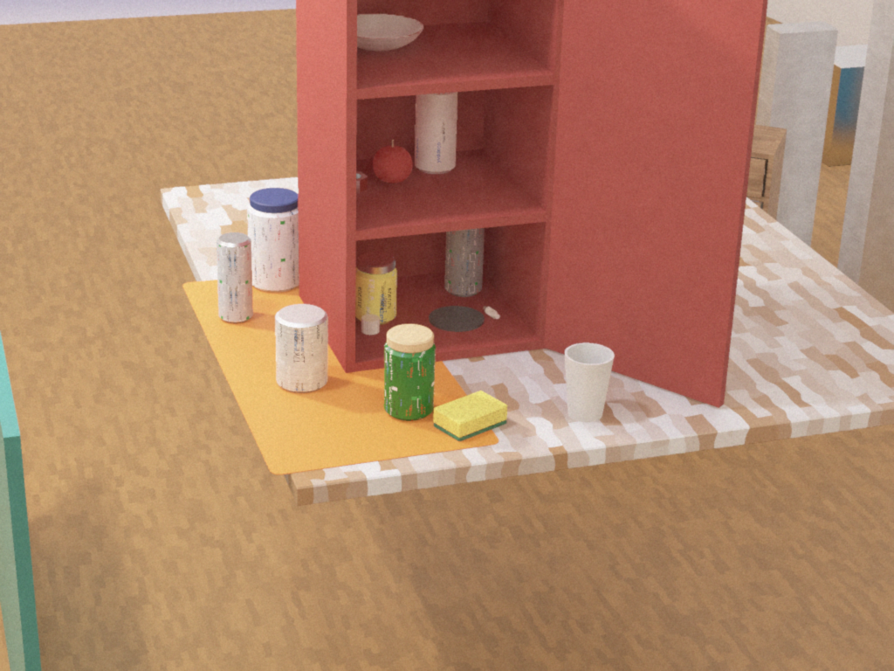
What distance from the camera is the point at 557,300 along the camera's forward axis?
259.6 cm

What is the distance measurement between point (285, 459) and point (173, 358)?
1.93 m

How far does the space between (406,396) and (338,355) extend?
217 mm

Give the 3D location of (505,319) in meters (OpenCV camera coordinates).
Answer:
(0.092, -0.025, 2.702)

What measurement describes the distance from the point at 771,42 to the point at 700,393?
6.719 ft

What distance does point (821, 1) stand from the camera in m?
6.84

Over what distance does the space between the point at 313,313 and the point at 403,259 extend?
14.96 inches

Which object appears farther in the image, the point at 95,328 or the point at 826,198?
the point at 826,198

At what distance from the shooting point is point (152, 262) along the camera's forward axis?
4714mm

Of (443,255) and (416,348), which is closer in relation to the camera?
(416,348)

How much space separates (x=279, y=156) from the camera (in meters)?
5.49

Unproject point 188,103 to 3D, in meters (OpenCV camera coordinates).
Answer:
(-0.884, -0.792, 5.942)

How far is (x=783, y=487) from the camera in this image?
3.73 meters

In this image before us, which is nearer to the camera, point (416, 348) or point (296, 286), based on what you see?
point (416, 348)

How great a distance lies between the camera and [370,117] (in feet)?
8.87

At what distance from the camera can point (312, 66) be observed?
8.307ft

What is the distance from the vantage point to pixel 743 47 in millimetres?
2265
